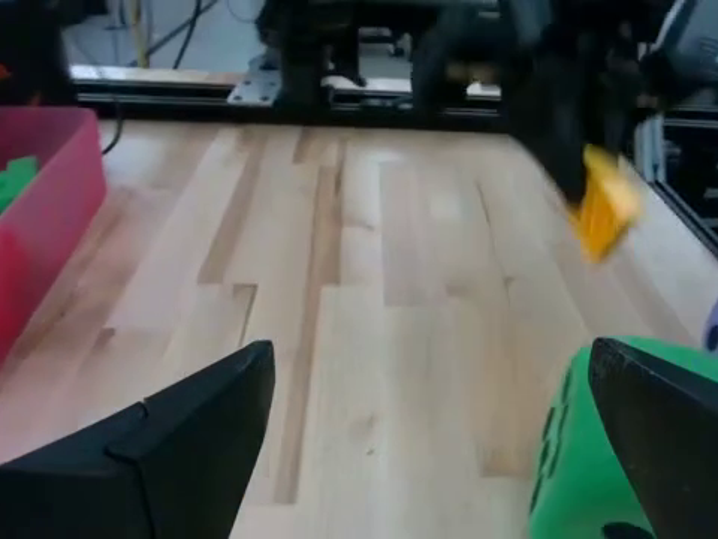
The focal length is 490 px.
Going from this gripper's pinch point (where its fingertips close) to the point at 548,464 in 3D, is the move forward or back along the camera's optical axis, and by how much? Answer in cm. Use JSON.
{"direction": "forward", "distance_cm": 8.4}

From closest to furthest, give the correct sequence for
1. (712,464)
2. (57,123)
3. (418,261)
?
(712,464)
(418,261)
(57,123)

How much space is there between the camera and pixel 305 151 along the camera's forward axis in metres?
0.512

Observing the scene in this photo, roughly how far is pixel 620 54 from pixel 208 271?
0.992 ft

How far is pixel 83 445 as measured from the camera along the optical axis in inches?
2.52

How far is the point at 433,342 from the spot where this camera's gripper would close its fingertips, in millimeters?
199

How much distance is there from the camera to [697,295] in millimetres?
339

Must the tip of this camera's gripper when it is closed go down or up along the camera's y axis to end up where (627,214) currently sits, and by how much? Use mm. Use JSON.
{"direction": "up", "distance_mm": 48}

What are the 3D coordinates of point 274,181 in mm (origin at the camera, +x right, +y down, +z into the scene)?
(-78, -82, 461)

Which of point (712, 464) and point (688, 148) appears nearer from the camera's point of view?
point (712, 464)

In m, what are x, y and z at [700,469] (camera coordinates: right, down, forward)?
(0.053, 0.031, 0.070)

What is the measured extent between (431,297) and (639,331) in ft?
0.464

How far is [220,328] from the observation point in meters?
0.310

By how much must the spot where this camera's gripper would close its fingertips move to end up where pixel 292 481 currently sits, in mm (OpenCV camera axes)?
(-49, 80, 123)

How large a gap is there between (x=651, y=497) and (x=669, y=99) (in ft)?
1.039

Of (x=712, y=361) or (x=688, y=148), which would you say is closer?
(x=712, y=361)

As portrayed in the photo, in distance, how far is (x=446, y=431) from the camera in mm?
252

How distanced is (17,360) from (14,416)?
0.139 ft

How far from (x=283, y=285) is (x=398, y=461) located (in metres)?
0.153

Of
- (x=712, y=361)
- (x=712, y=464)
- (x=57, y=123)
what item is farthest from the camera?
(x=57, y=123)

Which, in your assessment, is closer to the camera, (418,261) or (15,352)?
(15,352)

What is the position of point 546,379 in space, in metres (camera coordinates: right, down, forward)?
(0.112, 0.065, 0.279)

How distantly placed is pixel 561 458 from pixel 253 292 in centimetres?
22.6

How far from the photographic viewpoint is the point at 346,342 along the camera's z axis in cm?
30.3

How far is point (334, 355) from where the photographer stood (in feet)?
0.964

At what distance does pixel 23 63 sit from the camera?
0.426 metres

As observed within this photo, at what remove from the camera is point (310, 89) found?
0.548 metres
